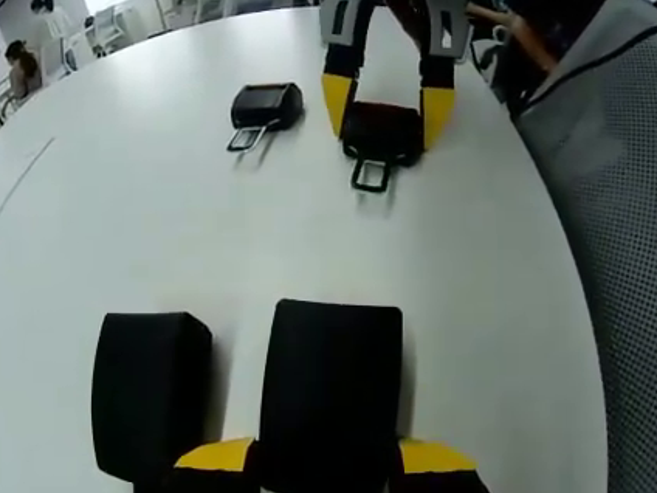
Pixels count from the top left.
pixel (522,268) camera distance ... 17.0 cm.
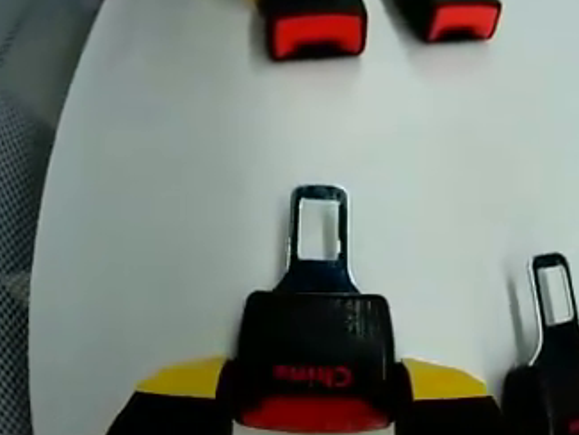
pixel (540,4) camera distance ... 21.6 cm.
